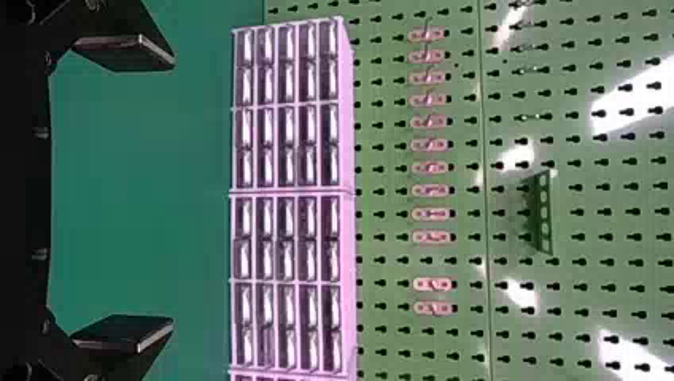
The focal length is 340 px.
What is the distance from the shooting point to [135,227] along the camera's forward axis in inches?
16.73

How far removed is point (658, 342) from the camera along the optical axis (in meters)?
0.649

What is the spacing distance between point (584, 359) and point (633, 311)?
0.132 meters

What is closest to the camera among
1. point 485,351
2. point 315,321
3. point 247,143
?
point 315,321

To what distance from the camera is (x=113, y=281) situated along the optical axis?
389 mm

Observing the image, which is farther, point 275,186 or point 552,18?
point 552,18

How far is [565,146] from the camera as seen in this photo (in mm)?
699

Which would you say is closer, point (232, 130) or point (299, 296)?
point (299, 296)

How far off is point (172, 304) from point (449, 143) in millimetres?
621

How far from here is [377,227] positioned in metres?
0.761

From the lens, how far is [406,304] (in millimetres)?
748

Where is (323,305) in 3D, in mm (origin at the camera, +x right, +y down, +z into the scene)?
(-28, 205, 625)

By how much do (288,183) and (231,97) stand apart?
0.689 feet

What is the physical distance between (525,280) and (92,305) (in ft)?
2.391

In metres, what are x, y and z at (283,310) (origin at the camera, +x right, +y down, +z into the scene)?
(-0.103, 0.219, 0.640)

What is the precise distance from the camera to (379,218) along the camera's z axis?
0.760 meters

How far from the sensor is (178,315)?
0.507 meters

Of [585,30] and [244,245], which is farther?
[585,30]

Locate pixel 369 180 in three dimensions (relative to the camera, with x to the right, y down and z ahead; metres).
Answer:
(0.069, -0.030, 0.771)

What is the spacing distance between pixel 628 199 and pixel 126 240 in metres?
0.871

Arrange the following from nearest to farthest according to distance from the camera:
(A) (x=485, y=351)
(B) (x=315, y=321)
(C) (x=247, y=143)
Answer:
(B) (x=315, y=321)
(C) (x=247, y=143)
(A) (x=485, y=351)

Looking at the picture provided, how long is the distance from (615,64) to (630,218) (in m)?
0.315

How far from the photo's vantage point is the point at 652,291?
2.148 ft
